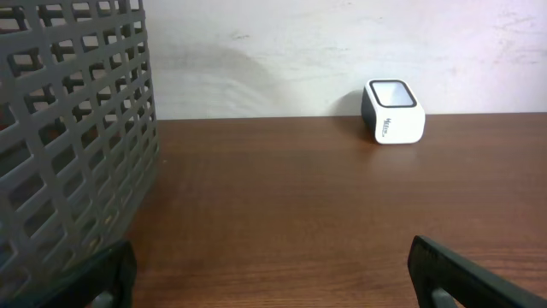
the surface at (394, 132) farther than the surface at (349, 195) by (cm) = 10.9
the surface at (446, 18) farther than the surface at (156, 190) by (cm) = 12.7
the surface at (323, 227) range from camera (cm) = 33.9
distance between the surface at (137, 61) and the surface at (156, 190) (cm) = 18.5
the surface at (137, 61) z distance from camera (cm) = 31.4
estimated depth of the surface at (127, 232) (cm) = 33.3
